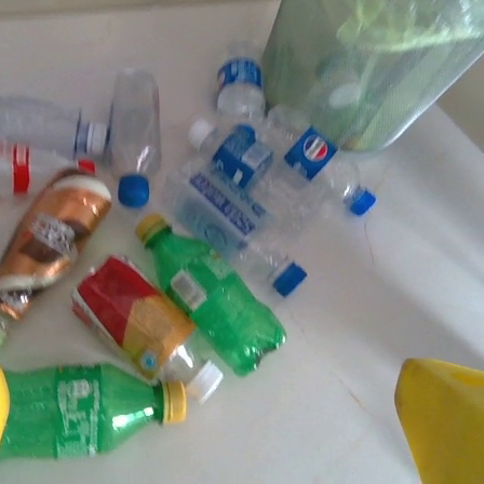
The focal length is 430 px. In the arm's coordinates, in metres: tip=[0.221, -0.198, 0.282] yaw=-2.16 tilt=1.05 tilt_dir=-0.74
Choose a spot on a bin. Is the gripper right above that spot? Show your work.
Bin: pixel (365, 42)
Spot straight below the gripper: (109, 466)
Gap right in the image ≈ 0.193 m
Gap up in the image ≈ 0.343 m
Image right, in the arm's axes = (cos(yaw), sin(yaw)) = (cos(-2.16), sin(-2.16)) = (-0.556, -0.831)
Image up, in the arm's axes = (-sin(yaw), cos(yaw)) = (0.831, -0.556)
Move = gap right · image right + gap up · image up = 0.193 · (-0.556, -0.831) + 0.343 · (0.831, -0.556) = (0.178, -0.351) m
Target = tip + move = (0.221, -0.198) + (0.178, -0.351) = (0.399, -0.549) m
Length of the move = √(0.178² + (-0.351)²) = 0.394 m
Lined up (within 0.02 m)? 0.394 ≥ 0.02, so no
